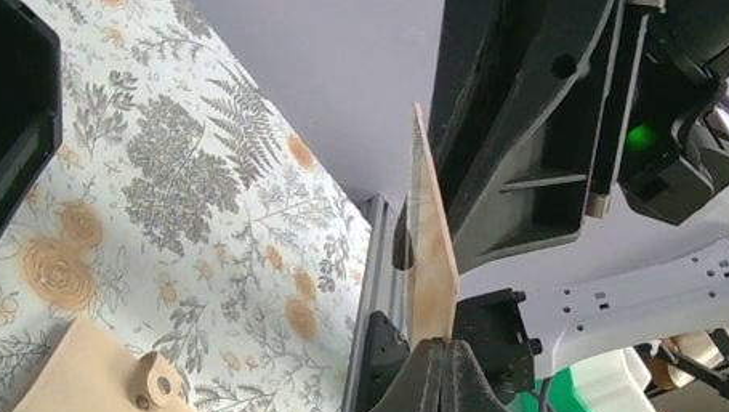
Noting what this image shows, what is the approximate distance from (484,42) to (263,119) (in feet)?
1.576

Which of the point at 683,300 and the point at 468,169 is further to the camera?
the point at 683,300

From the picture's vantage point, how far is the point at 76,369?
1.154 feet

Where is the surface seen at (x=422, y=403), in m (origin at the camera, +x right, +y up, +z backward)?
(0.009, -0.029, -0.101)

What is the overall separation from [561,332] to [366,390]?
174mm

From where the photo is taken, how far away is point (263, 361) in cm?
50.4

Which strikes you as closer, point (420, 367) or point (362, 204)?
point (420, 367)

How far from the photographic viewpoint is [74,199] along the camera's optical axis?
1.420ft

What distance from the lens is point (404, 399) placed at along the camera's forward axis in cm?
10.3

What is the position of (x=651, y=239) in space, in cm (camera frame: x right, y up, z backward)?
(37.0, -4.2, -85.0)

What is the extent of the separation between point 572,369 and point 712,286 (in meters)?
0.388

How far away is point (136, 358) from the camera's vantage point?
38.9 centimetres

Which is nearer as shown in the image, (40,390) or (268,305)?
(40,390)

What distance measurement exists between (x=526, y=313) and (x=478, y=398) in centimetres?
45.9

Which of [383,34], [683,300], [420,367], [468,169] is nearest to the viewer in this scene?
[420,367]

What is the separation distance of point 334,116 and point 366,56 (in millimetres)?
81

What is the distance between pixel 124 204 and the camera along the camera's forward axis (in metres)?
0.468

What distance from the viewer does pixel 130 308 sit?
0.426m

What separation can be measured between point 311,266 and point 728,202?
1.187ft

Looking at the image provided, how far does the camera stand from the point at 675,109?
340 mm

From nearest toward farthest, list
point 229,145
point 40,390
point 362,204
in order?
1. point 40,390
2. point 229,145
3. point 362,204

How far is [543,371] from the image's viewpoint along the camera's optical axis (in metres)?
0.526

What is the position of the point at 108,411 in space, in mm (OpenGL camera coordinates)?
(-126, -103, -353)
